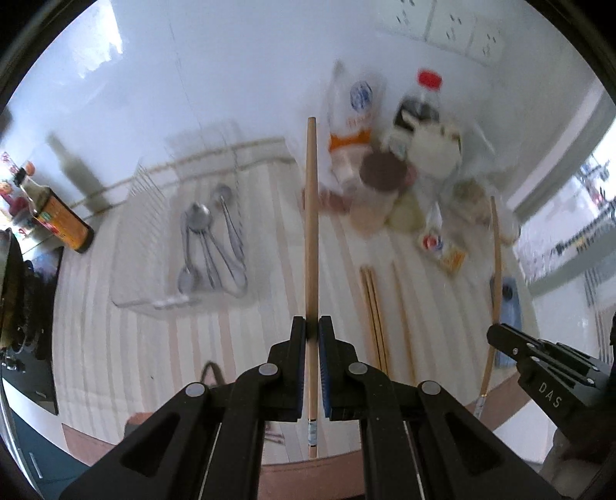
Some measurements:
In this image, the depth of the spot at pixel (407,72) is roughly 9.9 inches.
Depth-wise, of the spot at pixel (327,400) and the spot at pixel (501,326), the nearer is the spot at pixel (327,400).
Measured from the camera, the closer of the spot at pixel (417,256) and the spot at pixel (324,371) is the spot at pixel (324,371).
